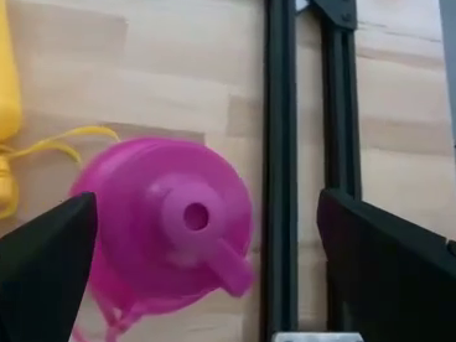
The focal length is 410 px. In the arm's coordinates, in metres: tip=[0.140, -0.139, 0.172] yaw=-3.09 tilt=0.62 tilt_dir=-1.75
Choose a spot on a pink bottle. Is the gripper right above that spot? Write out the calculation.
Pink bottle: at (169, 188)
Going straight down, the gripper lands at: (218, 213)
Gap right in the picture ≈ -0.014 m
Gap up in the picture ≈ 0.007 m
Picture right, in the arm's axes = (cos(yaw), sin(yaw)) = (cos(-3.09), sin(-3.09)) = (-0.999, -0.052)
Picture up, in the arm's axes = (-sin(yaw), cos(yaw)) = (0.052, -0.999)
Move = gap right × picture right + gap up × picture up = -0.014 × (-0.999, -0.052) + 0.007 × (0.052, -0.999) = (0.014, -0.006) m
Goal = tip + move = (0.140, -0.139) + (0.014, -0.006) = (0.154, -0.145) m
Distance to move = √(0.014² + (-0.006)²) = 0.015 m
Lined up (within 0.02 m)? 0.015 < 0.02, so yes
